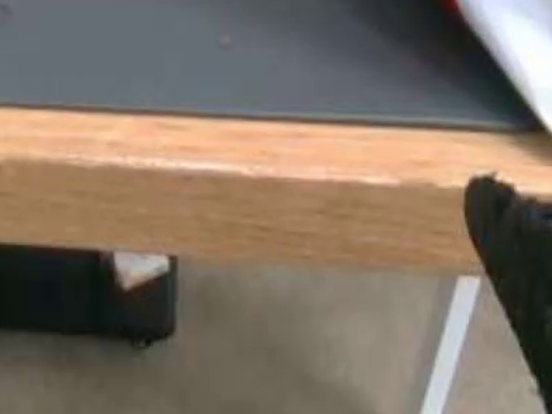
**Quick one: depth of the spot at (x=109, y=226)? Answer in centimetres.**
Approximately 20.2cm.

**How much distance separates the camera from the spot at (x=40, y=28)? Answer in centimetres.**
Approximately 23.9cm.

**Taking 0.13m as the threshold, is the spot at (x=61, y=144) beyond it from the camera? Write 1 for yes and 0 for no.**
1

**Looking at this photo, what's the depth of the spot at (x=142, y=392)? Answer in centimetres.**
Estimated at 120.5cm.

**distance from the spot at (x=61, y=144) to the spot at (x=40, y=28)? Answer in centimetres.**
It comes to 6.1cm.

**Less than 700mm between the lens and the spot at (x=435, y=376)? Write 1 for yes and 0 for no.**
0

